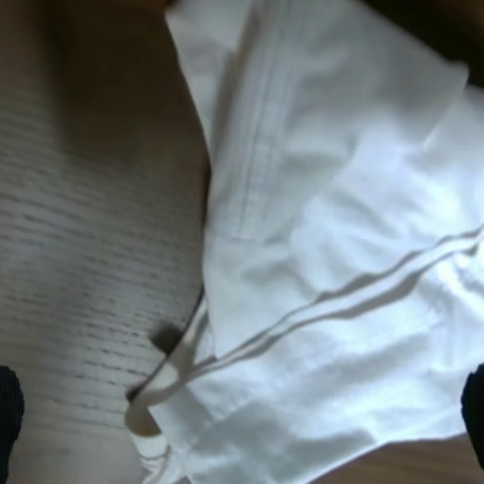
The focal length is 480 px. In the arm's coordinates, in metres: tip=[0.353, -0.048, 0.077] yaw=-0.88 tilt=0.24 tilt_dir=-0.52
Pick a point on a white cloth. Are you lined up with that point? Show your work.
White cloth: pixel (417, 198)
Spot straight below the gripper: (186, 227)
Gap right in the image ≈ 0.083 m
Gap up in the image ≈ 0.012 m
Image right, in the arm's axes = (cos(yaw), sin(yaw)) = (cos(-0.88), sin(-0.88)) = (0.637, -0.771)
Image up, in the arm's axes = (-sin(yaw), cos(yaw)) = (0.771, 0.637)
Move = gap right × image right + gap up × image up = 0.083 × (0.637, -0.771) + 0.012 × (0.771, 0.637) = (0.062, -0.056) m
New position = tip + move = (0.353, -0.048) + (0.062, -0.056) = (0.415, -0.104) m
Distance to move = √(0.062² + (-0.056)²) = 0.084 m
Lined up (within 0.02 m)? 0.084 ≥ 0.02, so no
